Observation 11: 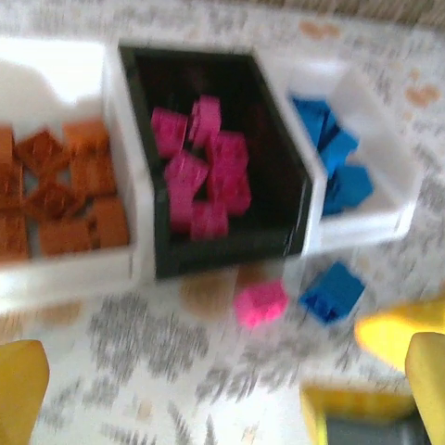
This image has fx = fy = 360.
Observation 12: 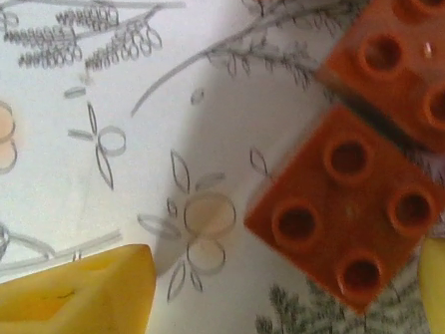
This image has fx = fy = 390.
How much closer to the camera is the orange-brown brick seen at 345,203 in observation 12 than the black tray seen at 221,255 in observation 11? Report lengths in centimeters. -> 18.5
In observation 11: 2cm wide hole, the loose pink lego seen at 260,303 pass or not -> no
